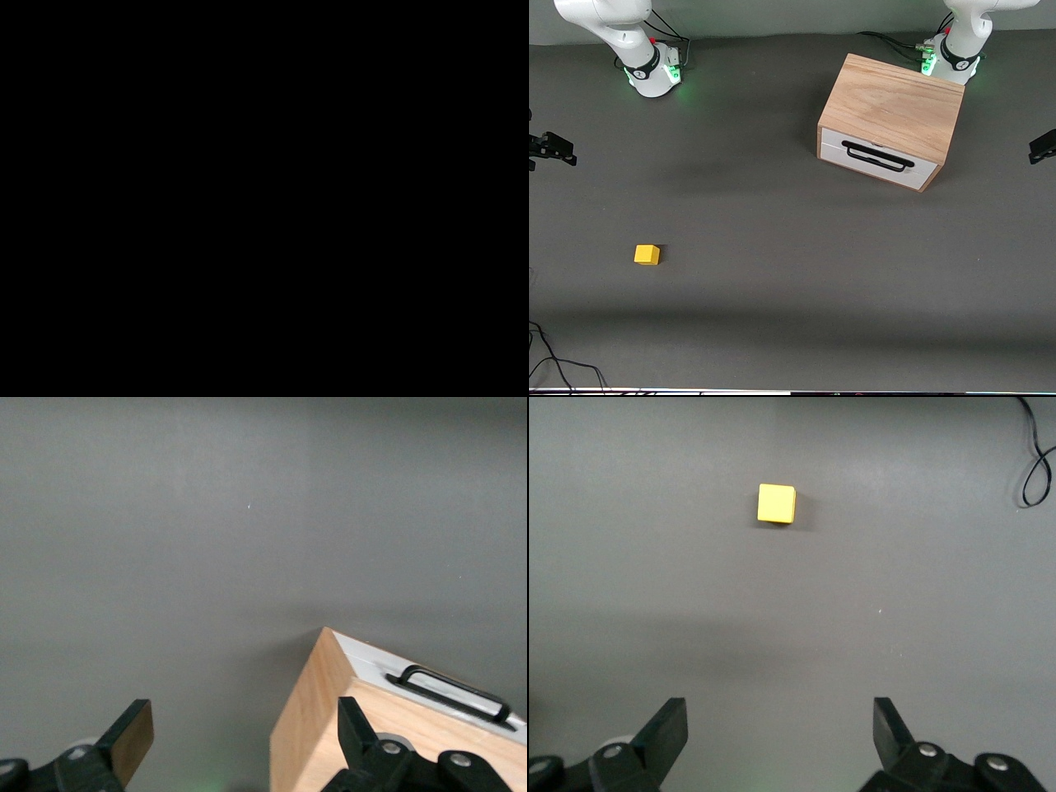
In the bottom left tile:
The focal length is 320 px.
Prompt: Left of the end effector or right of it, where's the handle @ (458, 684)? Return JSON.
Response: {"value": "right"}

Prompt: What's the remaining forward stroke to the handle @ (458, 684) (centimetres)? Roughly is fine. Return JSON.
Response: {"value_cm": 28}

